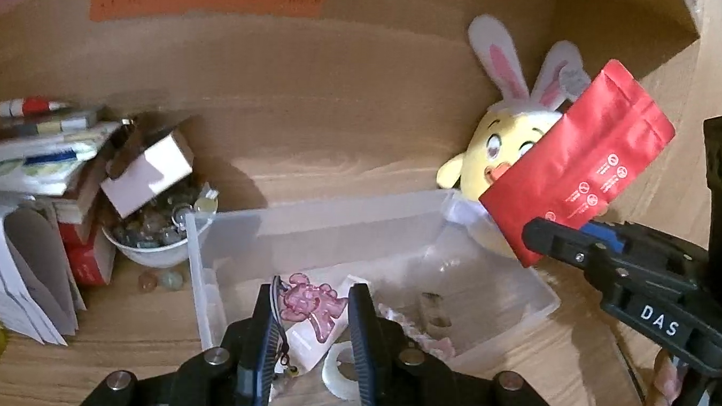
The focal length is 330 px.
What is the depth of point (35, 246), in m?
0.158
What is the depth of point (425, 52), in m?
0.307
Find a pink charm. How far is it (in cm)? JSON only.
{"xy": [305, 301], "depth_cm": 12.0}
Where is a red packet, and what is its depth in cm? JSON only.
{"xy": [566, 181], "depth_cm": 14.1}
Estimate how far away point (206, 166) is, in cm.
31.9
